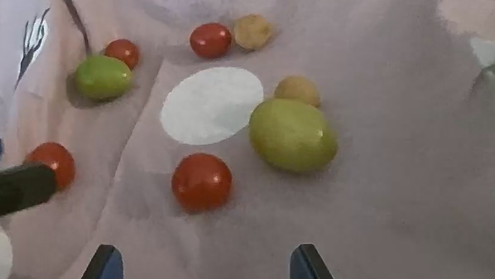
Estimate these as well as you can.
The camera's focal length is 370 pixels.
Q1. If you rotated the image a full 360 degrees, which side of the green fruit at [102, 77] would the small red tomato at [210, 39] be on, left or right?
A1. right

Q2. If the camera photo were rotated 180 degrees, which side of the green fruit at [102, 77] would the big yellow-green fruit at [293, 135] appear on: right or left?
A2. left

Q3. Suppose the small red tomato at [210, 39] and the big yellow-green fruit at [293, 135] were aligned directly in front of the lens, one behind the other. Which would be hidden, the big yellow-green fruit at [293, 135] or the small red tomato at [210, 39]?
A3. the small red tomato

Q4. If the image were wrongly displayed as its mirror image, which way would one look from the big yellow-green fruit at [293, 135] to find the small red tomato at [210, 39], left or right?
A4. right

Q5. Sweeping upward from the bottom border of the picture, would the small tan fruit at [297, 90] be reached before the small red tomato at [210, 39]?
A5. yes

